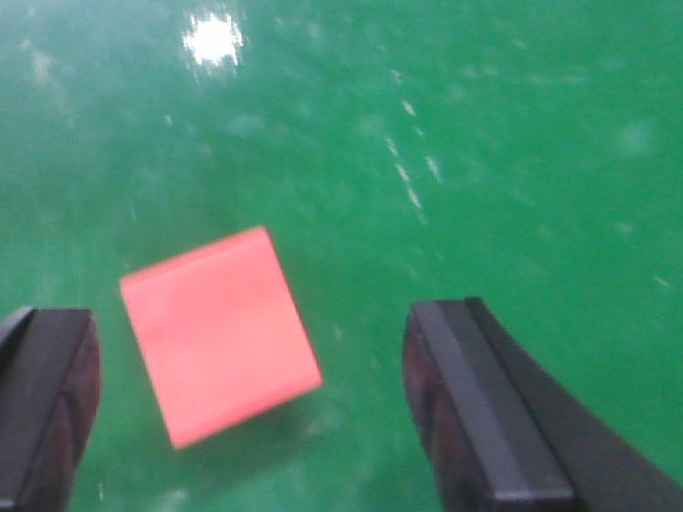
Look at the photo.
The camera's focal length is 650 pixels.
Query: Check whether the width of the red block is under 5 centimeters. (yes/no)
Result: yes
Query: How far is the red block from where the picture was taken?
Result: 15.4 centimeters
